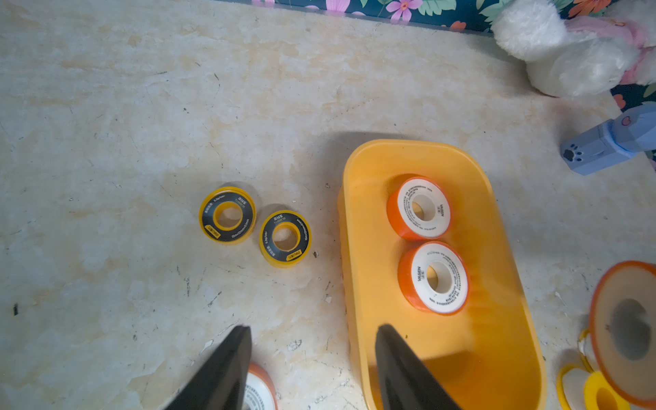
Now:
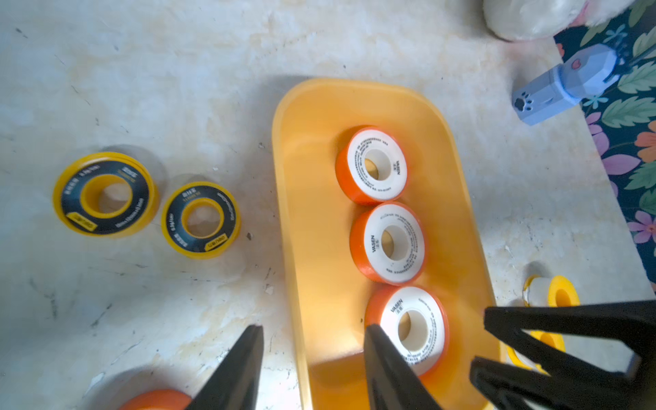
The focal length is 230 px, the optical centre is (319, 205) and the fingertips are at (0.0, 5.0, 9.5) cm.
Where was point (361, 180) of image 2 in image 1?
[409, 220]
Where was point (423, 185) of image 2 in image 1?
[465, 227]
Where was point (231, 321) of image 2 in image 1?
[299, 319]
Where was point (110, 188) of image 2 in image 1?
[226, 211]
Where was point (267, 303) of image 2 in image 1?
[326, 309]
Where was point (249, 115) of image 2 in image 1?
[319, 162]
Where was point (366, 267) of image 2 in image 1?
[411, 292]
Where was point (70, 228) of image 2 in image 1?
[205, 235]
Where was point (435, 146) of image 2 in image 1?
[475, 194]
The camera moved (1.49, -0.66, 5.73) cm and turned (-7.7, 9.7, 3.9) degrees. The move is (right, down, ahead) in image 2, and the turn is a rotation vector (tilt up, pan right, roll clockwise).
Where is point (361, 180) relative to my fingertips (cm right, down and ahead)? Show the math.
In image 1: (409, 220)
Lens distortion: small
Without the rotation = (409, 220) rotated by (7.7, -9.7, -3.9) degrees = (366, 184)
Parallax in x = 366 - 361 = 5 px, too small to triangulate
Depth ≈ 20.8 cm
Right of the camera ≈ 3.8 cm
Down from the camera ≈ -2.1 cm
From the fingertips = (right, down, depth) - fingertips = (3.8, -2.1, 20.8) - (0.0, 5.0, 9.5) = (3.8, -7.1, 11.3) cm
Would the fingertips close on that exact spot? no
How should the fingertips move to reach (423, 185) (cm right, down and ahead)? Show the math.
In image 1: (465, 227)
Lens distortion: small
Without the rotation = (465, 227) rotated by (7.7, -9.7, -3.9) degrees = (415, 188)
Parallax in x = 415 - 423 = -8 px, too small to triangulate
Depth ≈ 22.8 cm
Right of the camera = (x - centre x) × depth / focal length = (423 - 319) × 22.8 / 230 = 10.3 cm
Down from the camera = (y - centre y) × depth / focal length = (185 - 205) × 22.8 / 230 = -2.0 cm
From the fingertips = (right, down, depth) - fingertips = (10.3, -2.0, 22.8) - (0.0, 5.0, 9.5) = (10.3, -7.0, 13.3) cm
Would the fingertips close on that exact spot? no
